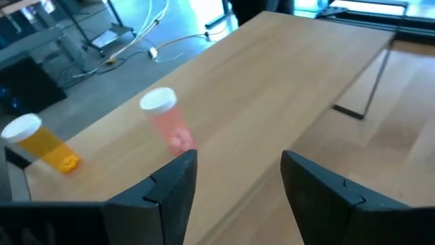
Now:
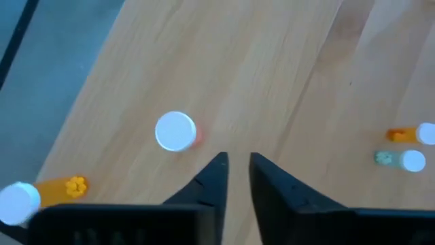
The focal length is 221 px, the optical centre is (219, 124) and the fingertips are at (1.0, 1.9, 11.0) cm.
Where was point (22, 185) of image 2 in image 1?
[33, 116]
